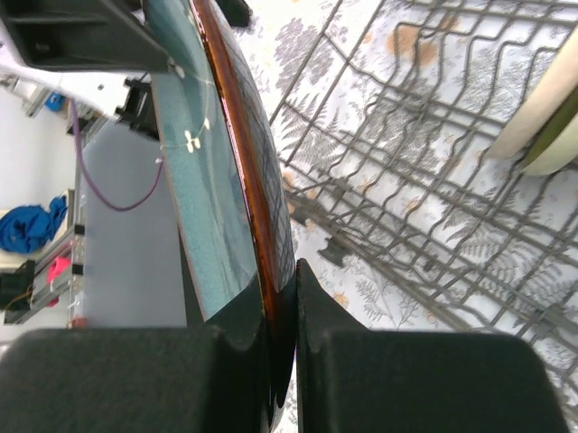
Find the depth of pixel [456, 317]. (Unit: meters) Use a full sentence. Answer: The depth of pixel [456, 317] is 0.325 metres.
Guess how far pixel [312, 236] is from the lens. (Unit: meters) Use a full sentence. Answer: Measured from the camera, pixel [312, 236] is 0.448 metres away.
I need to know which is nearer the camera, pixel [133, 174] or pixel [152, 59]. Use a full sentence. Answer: In the depth comparison of pixel [133, 174] and pixel [152, 59], the closer one is pixel [152, 59].
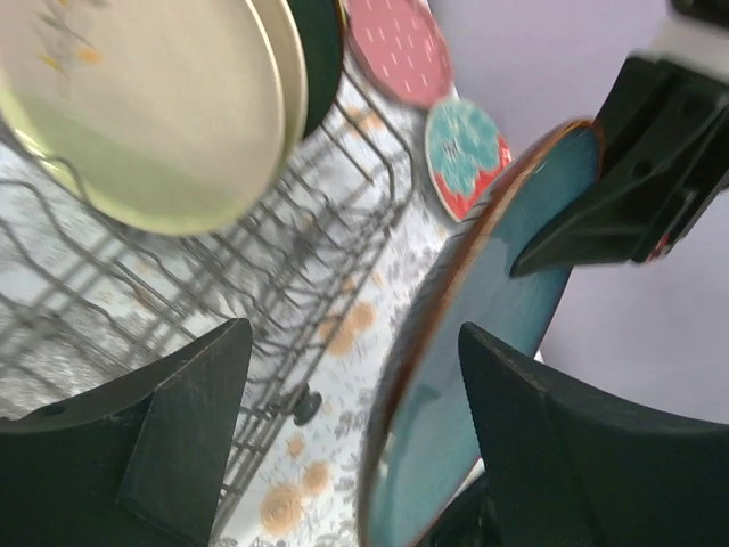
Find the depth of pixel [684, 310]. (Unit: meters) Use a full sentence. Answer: The depth of pixel [684, 310] is 0.593 metres.
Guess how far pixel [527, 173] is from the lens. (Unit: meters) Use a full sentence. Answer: Measured from the camera, pixel [527, 173] is 0.137 metres away.
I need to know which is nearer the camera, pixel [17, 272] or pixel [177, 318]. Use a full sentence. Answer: In the depth comparison of pixel [17, 272] and pixel [177, 318], the closer one is pixel [17, 272].
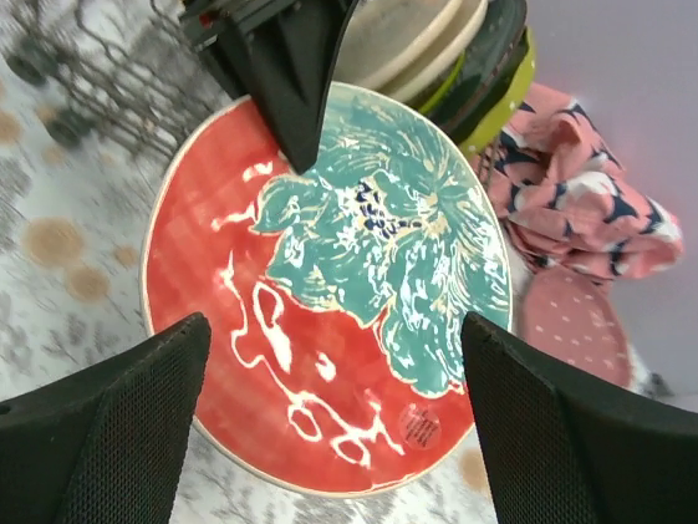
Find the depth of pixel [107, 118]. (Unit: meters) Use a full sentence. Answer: The depth of pixel [107, 118] is 0.429 metres.
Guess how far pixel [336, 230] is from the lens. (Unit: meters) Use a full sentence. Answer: Measured from the camera, pixel [336, 230] is 0.270 metres away.
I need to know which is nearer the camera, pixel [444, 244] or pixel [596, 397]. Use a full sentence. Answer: In the depth comparison of pixel [444, 244] and pixel [596, 397], the closer one is pixel [596, 397].
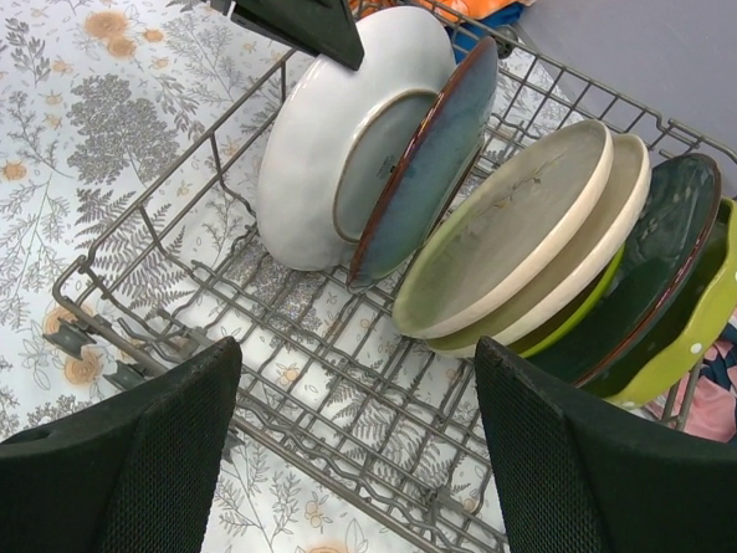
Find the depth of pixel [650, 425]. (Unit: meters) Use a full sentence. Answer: The depth of pixel [650, 425] is 0.081 metres.
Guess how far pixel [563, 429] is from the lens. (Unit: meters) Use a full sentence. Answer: Measured from the camera, pixel [563, 429] is 0.083 metres away.
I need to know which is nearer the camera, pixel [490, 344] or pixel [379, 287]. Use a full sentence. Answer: In the depth comparison of pixel [490, 344] and pixel [379, 287], the closer one is pixel [490, 344].
